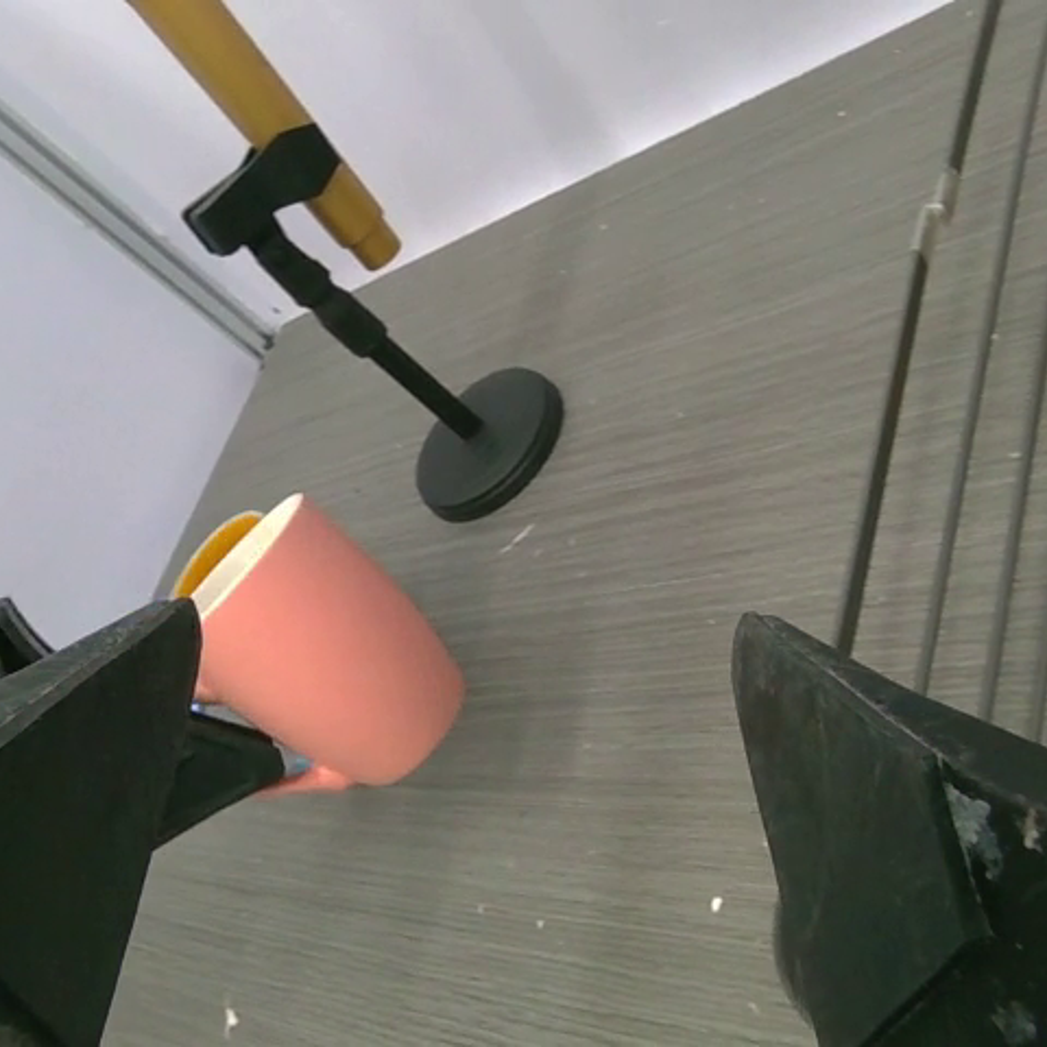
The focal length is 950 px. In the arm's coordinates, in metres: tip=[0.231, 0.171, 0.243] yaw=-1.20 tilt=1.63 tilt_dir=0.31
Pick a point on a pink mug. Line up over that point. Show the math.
Pink mug: pixel (326, 659)
Going straight down, the gripper lands at: (980, 1002)
Gap right in the picture ≈ -0.144 m
Gap up in the picture ≈ 0.114 m
Picture right, in the arm's axes = (cos(yaw), sin(yaw)) = (cos(-1.20), sin(-1.20)) = (0.362, -0.932)
Picture up, in the arm's axes = (-sin(yaw), cos(yaw)) = (0.932, 0.362)
Move = gap right × picture right + gap up × picture up = -0.144 × (0.362, -0.932) + 0.114 × (0.932, 0.362) = (0.054, 0.175) m
Goal = tip + move = (0.231, 0.171) + (0.054, 0.175) = (0.285, 0.346) m
Length of the move = √(0.054² + 0.175²) = 0.183 m
Lined up to begin with (within 0.02 m)? 0.183 ≥ 0.02, so no
